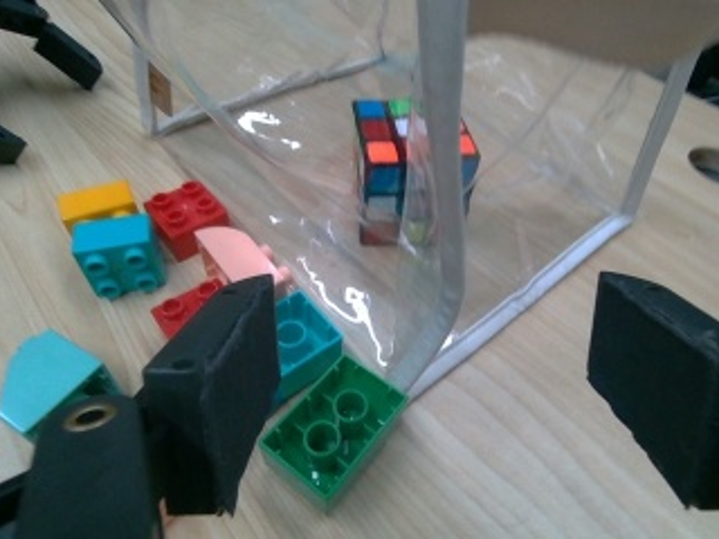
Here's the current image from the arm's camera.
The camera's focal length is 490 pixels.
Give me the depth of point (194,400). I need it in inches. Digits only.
2.6
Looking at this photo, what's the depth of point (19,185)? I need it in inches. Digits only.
11.4
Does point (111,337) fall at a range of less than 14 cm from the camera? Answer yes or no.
No
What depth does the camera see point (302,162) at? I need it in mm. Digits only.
315
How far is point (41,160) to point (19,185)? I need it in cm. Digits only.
2.5
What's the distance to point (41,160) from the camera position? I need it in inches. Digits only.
12.1
